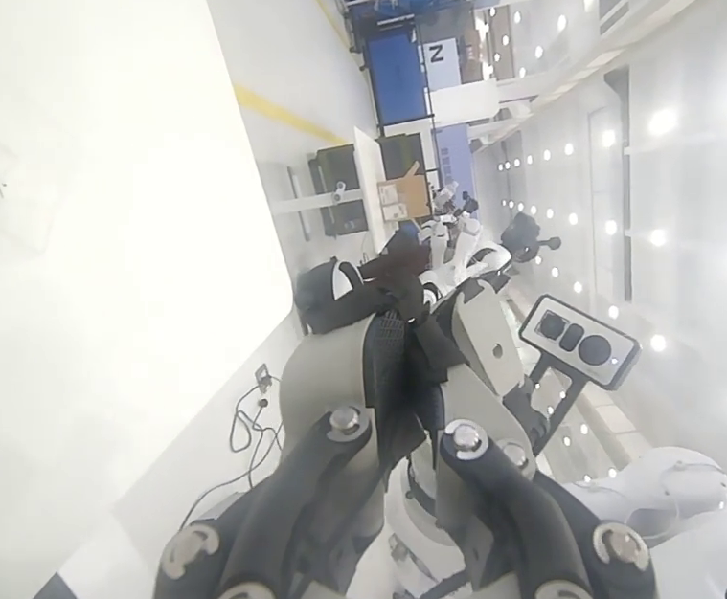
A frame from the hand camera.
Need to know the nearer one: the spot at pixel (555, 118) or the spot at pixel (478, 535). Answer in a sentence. In the comparison between the spot at pixel (555, 118) and the spot at pixel (478, 535), the closer to the camera is the spot at pixel (478, 535).
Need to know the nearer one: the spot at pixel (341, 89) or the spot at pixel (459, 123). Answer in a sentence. In the comparison between the spot at pixel (341, 89) and the spot at pixel (459, 123), the closer to the camera is the spot at pixel (341, 89).
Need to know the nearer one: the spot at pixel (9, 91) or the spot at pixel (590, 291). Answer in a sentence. In the comparison between the spot at pixel (9, 91) and the spot at pixel (590, 291), the closer to the camera is the spot at pixel (9, 91).
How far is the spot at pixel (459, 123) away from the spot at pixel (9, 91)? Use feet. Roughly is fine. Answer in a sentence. The direct distance between the spot at pixel (459, 123) and the spot at pixel (9, 91) works out to 23 feet.
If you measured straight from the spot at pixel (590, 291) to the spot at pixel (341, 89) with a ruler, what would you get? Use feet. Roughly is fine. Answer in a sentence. The segment joining the spot at pixel (590, 291) and the spot at pixel (341, 89) has a length of 15 feet.
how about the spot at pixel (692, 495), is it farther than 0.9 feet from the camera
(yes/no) yes
